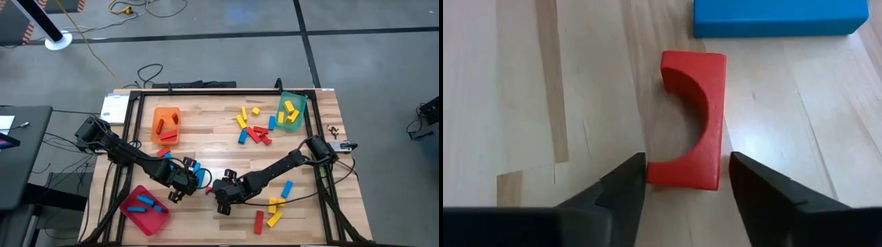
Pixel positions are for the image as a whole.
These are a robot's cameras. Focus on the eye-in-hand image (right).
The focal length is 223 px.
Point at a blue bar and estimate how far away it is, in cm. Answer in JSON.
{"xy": [779, 17], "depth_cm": 11.7}
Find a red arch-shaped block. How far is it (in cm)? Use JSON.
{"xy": [715, 119], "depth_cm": 9.5}
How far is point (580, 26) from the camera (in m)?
0.145
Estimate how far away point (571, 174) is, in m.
0.122
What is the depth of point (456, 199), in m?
0.125
